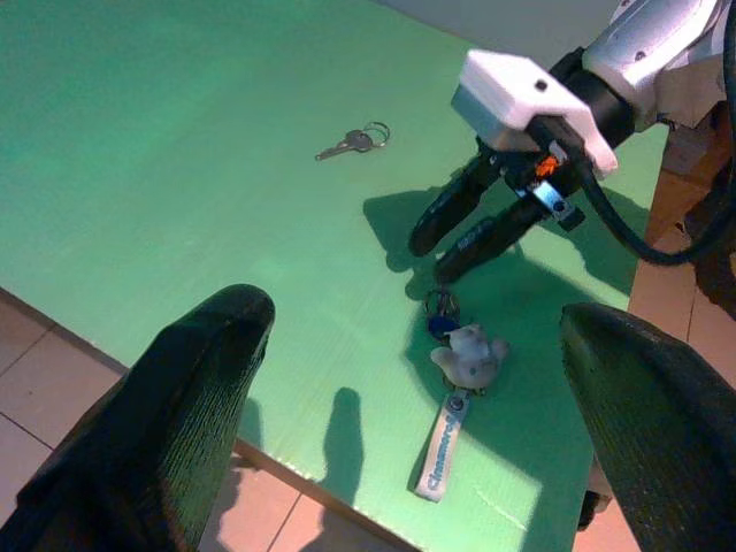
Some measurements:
<question>Please report the distance between the lens and the white printed strap @ (436, 454).</question>
<answer>Depth: 10.0 inches.</answer>
<question>distance camera the point at (511, 324)</question>
<answer>That's 12.2 inches.</answer>
<question>So is the point at (14, 251) further from the camera than 6 inches, would you say?</question>
<answer>Yes.</answer>
<question>Not the pixel distance, the real one: how far is the point at (267, 121) from the white printed strap @ (436, 454)?</question>
<answer>Roughly 11.0 inches in a straight line.</answer>
<question>Tell me the distance from the camera to the point at (267, 121).</question>
<answer>About 14.8 inches.</answer>
<question>The point at (87, 105) or the point at (167, 334), farther from camera?</question>
<answer>The point at (87, 105), by depth.</answer>
